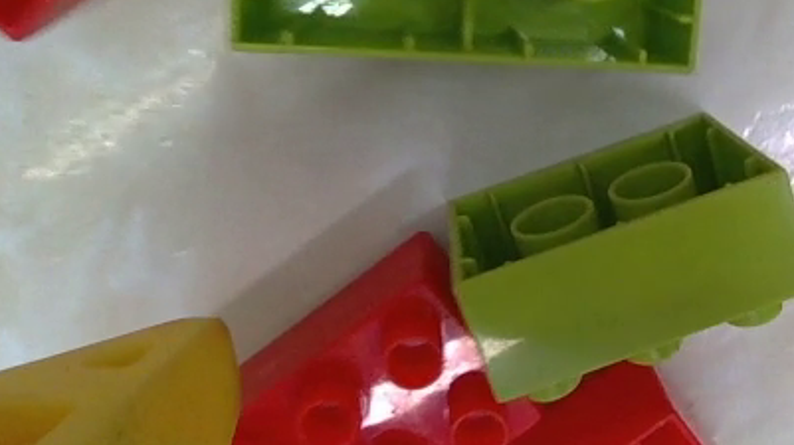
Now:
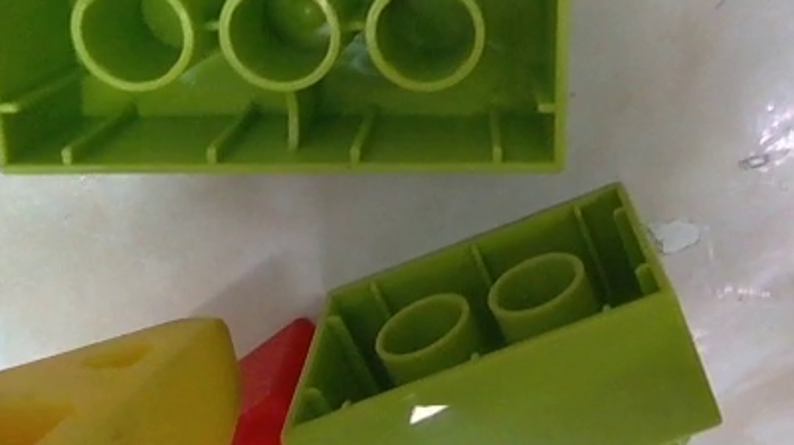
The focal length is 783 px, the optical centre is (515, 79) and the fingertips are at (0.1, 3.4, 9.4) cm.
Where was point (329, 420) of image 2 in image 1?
[492, 274]
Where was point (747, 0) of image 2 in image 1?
out of view
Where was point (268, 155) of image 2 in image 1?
[452, 49]
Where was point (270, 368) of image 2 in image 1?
[412, 263]
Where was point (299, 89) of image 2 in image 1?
out of view
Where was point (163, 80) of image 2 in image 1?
out of view
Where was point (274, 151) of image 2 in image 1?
[454, 47]
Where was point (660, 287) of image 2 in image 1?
[770, 169]
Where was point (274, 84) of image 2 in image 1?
out of view
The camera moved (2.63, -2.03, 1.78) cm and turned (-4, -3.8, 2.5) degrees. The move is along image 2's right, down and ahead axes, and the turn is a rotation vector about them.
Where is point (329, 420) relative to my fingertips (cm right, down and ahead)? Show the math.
Same point in image 1: (492, 274)
Lens distortion: small
With the camera's turn undone = (492, 274) rotated by (4, 3.8, -2.5) degrees = (551, 217)
Parallax in x = 551 − 329 = 222 px
Pixels from centre = 551 − 515 = 36 px
Depth = (focal length × move right − pixels from centre × move ahead) ÷ parallax = (783 × 2.63 − 36 × 1.78) ÷ 222 = (2059.29 − 64.08) ÷ 222 = 1995.21 ÷ 222 = 9.0 cm
Right of the camera = (x − centre x) × depth ÷ focal length = (329 − 515) × 9.0 ÷ 783 = -2.1 cm
Down from the camera = (y − centre y) × depth ÷ focal length = (420 − 79) × 9.0 ÷ 783 = 3.9 cm
From the fingertips = (right, down, depth) − fingertips = (-2.1, 3.9, 9.0) − (0.1, 3.4, 9.4) = (-2.2, 0.5, -0.4) cm
Would the fingertips close on that exact spot? maybe
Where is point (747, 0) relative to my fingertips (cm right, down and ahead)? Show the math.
Same point in image 1: out of view, so can't triangulate
Estimated depth ≈ 10.9 cm
Right of the camera = (x − centre x) × depth ÷ focal length = (747 − 515) × 10.9 ÷ 783 = 3.2 cm
Down from the camera = (y − centre y) × depth ÷ focal length = (0 − 79) × 10.9 ÷ 783 = -1.1 cm
From the fingertips = (right, down, depth) − fingertips = (3.2, -1.1, 10.9) − (0.1, 3.4, 9.4) = (3.1, -4.5, 1.5) cm
Would the fingertips close on that exact spot? no
